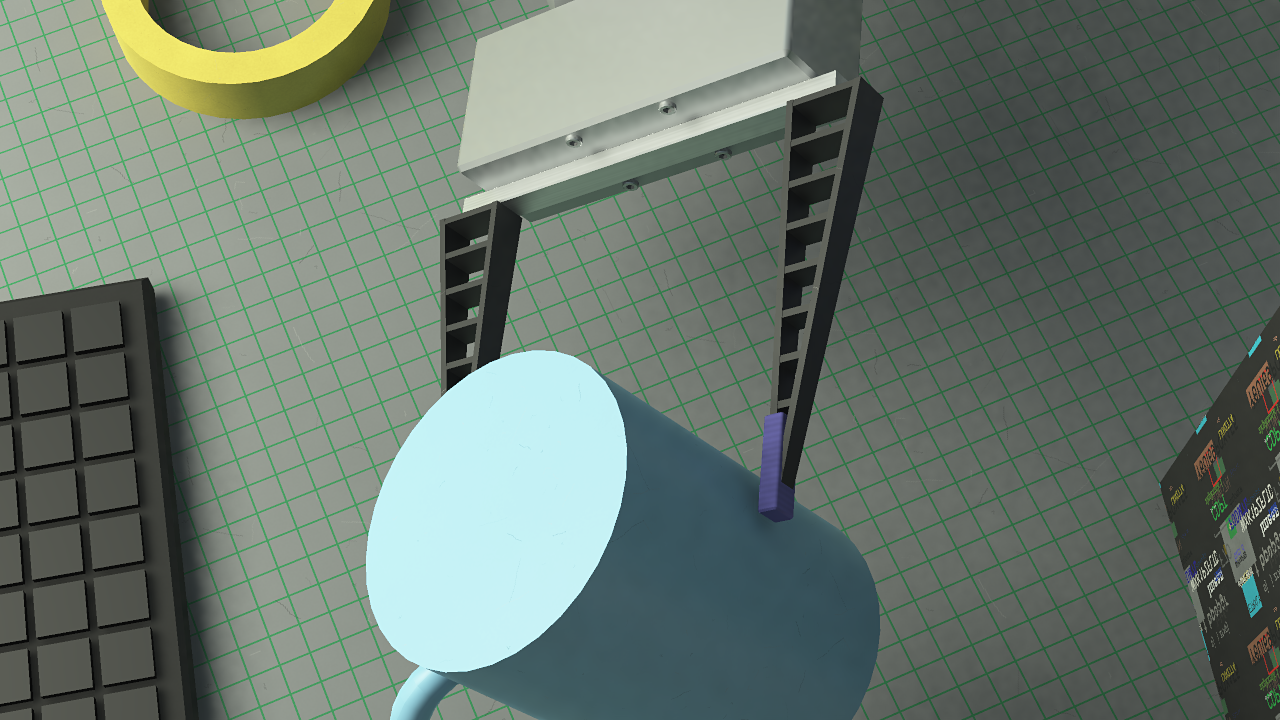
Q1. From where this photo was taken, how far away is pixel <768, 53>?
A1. ~0.548 metres

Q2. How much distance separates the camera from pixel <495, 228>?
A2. ~0.611 metres

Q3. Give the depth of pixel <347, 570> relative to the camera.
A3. ~0.661 metres

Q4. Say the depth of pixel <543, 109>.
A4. ~0.599 metres

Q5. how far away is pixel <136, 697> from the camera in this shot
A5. ~0.627 metres

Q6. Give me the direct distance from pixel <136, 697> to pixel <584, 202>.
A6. ~0.205 metres

